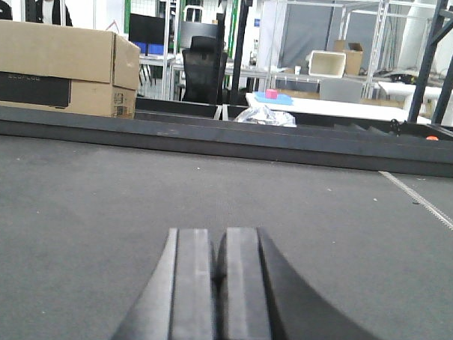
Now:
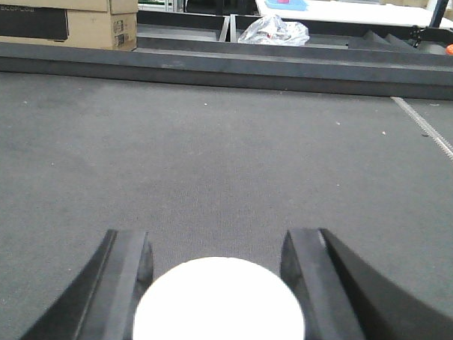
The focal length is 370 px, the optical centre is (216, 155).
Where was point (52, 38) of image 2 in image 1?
[53, 105]
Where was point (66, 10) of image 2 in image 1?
[70, 80]
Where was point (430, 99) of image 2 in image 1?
[419, 175]
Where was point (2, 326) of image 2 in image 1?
out of view
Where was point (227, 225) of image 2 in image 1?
hidden
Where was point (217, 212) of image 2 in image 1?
hidden
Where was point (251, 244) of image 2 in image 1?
hidden
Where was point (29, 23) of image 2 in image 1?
[35, 92]
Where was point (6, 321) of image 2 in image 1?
out of view
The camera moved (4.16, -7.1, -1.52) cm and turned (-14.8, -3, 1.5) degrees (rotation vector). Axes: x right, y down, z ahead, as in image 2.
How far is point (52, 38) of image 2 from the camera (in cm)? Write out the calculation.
Match in image 1: (53, 105)
Lens distortion: small
Corrected for the turn = (53, 105) rotated by (14.8, 3, -1.5) degrees = (63, 9)
Disparity in y = 9 - 38 = -29 px
Pixels from centre = 9 - 155 = -146 px
Depth = (focal length * move down - pixels from centre * move ahead) / disparity = (370 * (-7.1) - (-146) * (-1.52)) / (-29) = (-2627 - 221.92) / (-29) = -2848.92 / (-29) = 98.2 cm
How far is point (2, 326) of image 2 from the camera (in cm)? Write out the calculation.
Match in image 1: out of view, so can't triangulate
Depth: about 36.7 cm
